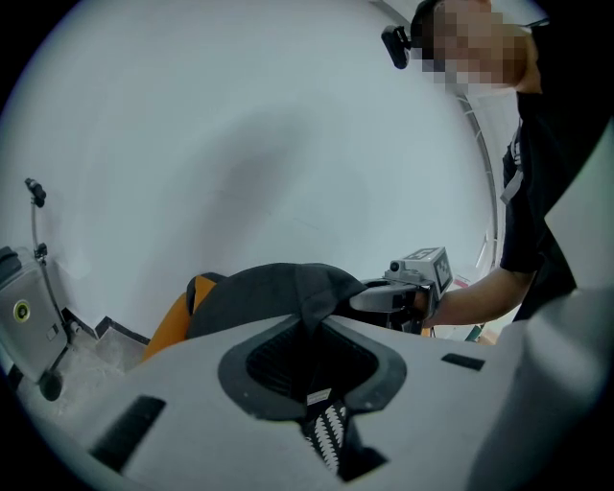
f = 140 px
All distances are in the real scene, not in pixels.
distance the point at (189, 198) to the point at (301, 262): 45 cm.
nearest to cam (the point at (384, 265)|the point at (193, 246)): The point at (193, 246).
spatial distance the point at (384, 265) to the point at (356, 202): 38 cm.
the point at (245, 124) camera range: 37 cm.
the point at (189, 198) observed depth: 38 cm.
